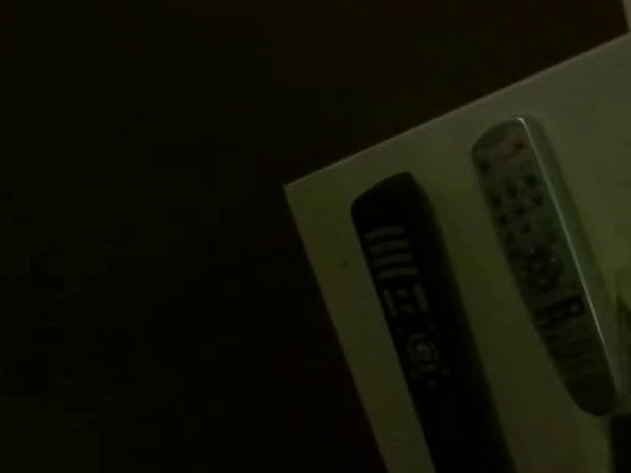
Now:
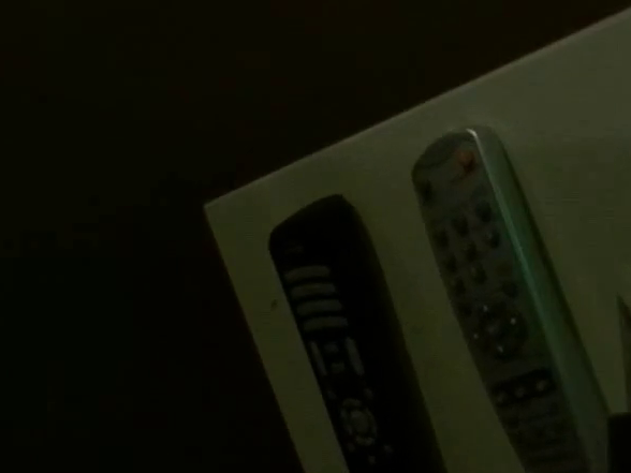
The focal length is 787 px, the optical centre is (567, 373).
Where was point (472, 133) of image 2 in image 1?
[521, 120]
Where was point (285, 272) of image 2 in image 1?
[365, 233]
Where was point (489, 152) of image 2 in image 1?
[534, 134]
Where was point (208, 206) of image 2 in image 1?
[288, 186]
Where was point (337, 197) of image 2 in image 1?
[406, 174]
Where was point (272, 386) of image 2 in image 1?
[337, 336]
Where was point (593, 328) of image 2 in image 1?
[612, 266]
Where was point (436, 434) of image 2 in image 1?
[483, 362]
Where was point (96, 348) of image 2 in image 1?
[204, 299]
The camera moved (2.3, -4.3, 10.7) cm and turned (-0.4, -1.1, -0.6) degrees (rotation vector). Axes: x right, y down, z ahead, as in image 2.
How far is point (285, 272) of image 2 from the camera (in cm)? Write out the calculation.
Same point in image 1: (365, 233)
Lens distortion: small
Corrected for the turn = (365, 233) rotated by (0.4, 1.1, 0.6) degrees = (382, 226)
Disparity in x = 382 - 285 = 97 px
Pixels from centre = 382 - 567 = -185 px
Depth = (focal length * move right - pixels from centre * move ahead) / disparity = (787 * 2.3 - (-185) * 10.7) / 97 = (1810.1 - (-1979.5)) / 97 = 3789.6 / 97 = 39.1 cm
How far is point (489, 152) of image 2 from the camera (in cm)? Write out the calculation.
Same point in image 1: (534, 134)
Lens distortion: small
Corrected for the turn = (534, 134) rotated by (0.4, 1.1, 0.6) degrees = (552, 128)
Disparity in x = 552 - 489 = 63 px
Pixels from centre = 552 - 567 = -15 px
Depth = (focal length * move right - pixels from centre * move ahead) / disparity = (787 * 2.3 - (-15) * 10.7) / 63 = (1810.1 - (-160.5)) / 63 = 1970.6 / 63 = 31.3 cm
